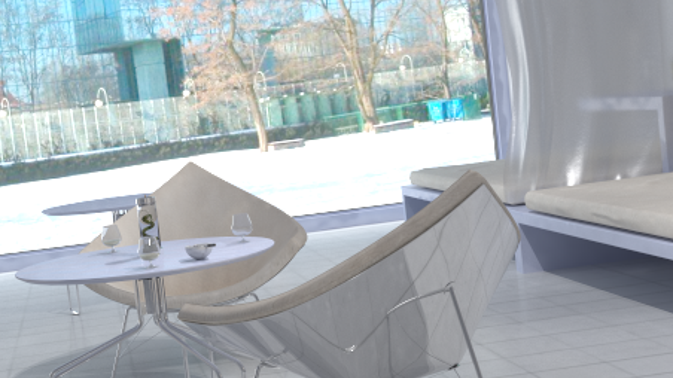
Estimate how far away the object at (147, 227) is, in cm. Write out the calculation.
Edges: (147, 194), (150, 259)
True size ≈ 20.7 cm
Size in pixels = √((150 − 147)² + (259 − 194)²) = 65 px
Focal length ≈ 1320 px
Depth = focal length × true size / size in pixels = 1320 × 20.7 / 65 = 420.4 cm
